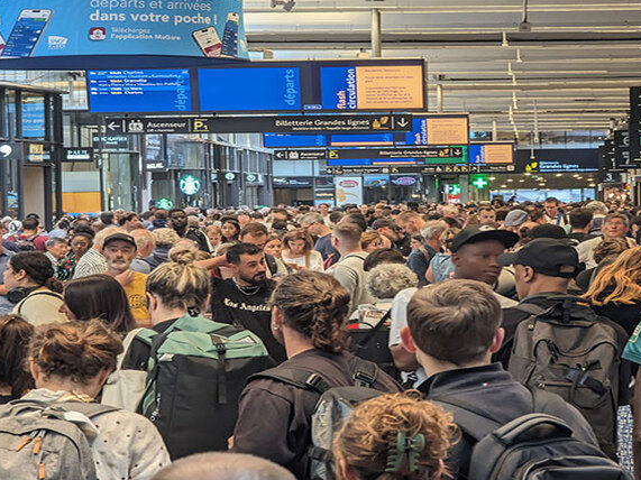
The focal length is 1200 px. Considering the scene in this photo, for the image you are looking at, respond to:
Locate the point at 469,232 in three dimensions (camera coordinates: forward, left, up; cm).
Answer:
(613, -76, 4)

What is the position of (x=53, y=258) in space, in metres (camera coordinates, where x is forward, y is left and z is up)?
(11.42, 2.53, -0.18)

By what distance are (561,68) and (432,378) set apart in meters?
27.2

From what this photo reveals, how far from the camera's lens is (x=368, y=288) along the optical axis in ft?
20.8

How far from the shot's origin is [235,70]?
56.2 ft

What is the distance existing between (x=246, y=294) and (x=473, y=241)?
5.13ft

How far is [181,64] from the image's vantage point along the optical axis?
11.6 metres

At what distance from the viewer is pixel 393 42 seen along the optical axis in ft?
75.8

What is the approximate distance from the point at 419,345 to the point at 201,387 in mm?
1401

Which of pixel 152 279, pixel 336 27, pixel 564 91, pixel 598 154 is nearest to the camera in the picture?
pixel 152 279

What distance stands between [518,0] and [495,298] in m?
17.2

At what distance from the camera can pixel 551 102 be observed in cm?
3997

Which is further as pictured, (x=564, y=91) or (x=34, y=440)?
(x=564, y=91)

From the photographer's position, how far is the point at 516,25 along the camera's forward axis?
22083 millimetres

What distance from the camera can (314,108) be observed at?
674 inches

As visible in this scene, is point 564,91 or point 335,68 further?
point 564,91

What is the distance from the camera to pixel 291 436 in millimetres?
3719

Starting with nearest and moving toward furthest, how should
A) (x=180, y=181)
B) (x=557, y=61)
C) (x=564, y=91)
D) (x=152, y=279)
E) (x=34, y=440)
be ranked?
(x=34, y=440) < (x=152, y=279) < (x=557, y=61) < (x=564, y=91) < (x=180, y=181)

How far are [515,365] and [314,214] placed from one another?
1038 cm

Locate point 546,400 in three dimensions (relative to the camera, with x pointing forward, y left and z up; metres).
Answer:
(3.11, -0.58, -0.42)

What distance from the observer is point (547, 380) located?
4.29m

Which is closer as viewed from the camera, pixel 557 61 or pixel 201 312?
pixel 201 312

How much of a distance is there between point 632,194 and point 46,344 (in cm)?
4000
